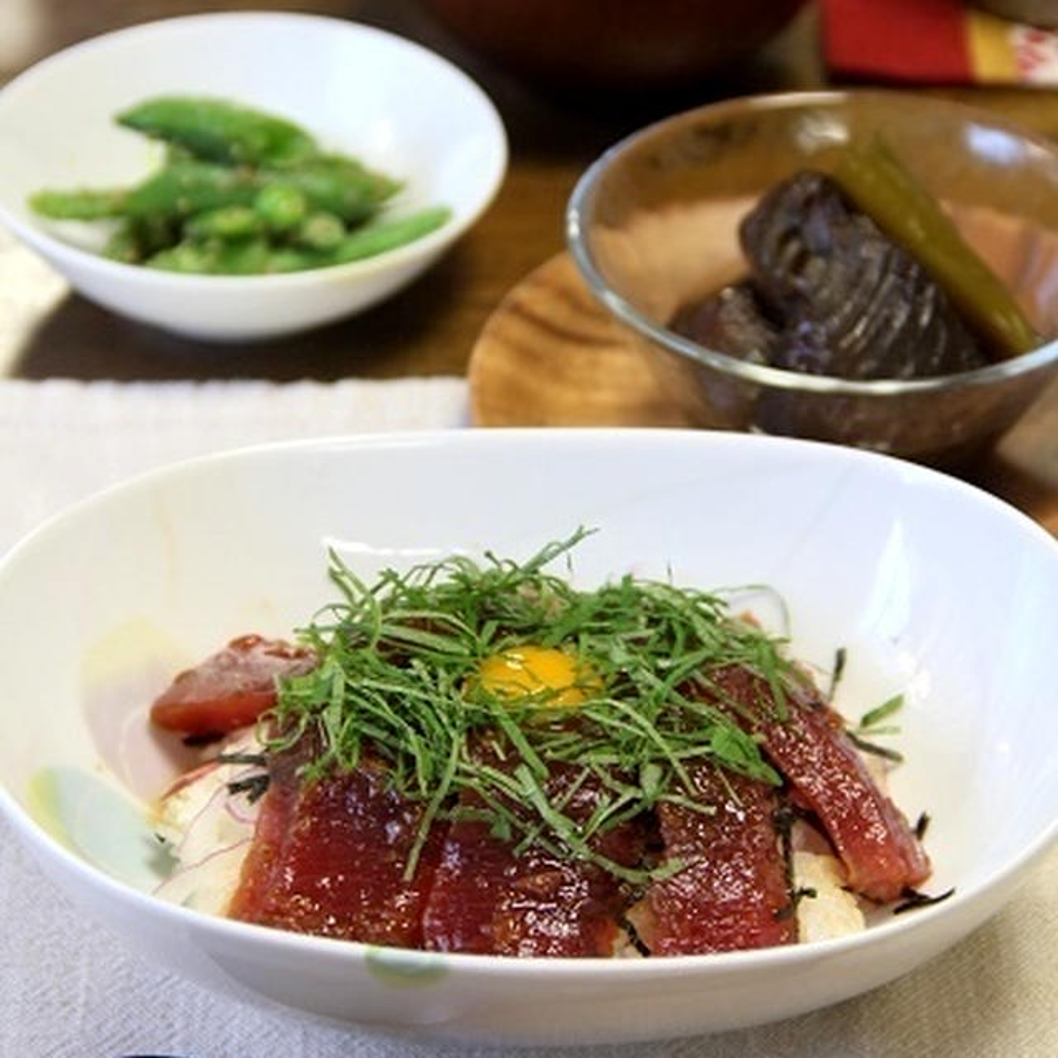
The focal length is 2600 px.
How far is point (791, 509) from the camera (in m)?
0.515
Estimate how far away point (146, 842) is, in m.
0.470
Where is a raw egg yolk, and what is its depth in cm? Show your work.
Position in the image: (538, 675)
Opposite edges: (480, 667), (599, 683)
Span in pixels = √((599 − 480)² + (683 − 667)²) = 120 px
Physical span ≈ 2.1 cm
Distance from the camera = focal length × physical span ÷ span in pixels = 2600 × 2.1 ÷ 120 = 45.5 cm
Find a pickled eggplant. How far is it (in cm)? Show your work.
Position in the image: (832, 296)
Opposite edges: (749, 263), (987, 349)
Span in pixels = √((987 − 749)² + (349 − 263)²) = 253 px
Physical span ≈ 5.6 cm
Distance from the camera = focal length × physical span ÷ span in pixels = 2600 × 5.6 ÷ 253 = 57.5 cm
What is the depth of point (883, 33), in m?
0.776
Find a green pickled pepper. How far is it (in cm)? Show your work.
Position in the image: (934, 243)
Opposite edges: (848, 147), (1029, 349)
Span in pixels = √((1029 − 848)² + (349 − 147)²) = 271 px
Physical span ≈ 6.1 cm
Distance from the camera = focal length × physical span ÷ span in pixels = 2600 × 6.1 ÷ 271 = 58.5 cm
